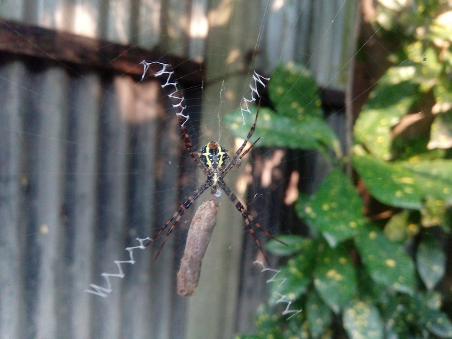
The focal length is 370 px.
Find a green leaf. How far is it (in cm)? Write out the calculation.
Pixel: (284, 130)
Edge pixels: (223, 119), (338, 141)
Apparent size = sqrt((338 - 223)**2 + (141 - 119)**2) = 117 px
True size ~ 11.0 cm
Distance from the camera = focal length * true size / apparent size = 370 * 11.0 / 117 = 34.8 cm
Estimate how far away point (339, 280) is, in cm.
31.5
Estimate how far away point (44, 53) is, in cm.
32.2
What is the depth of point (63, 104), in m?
0.34
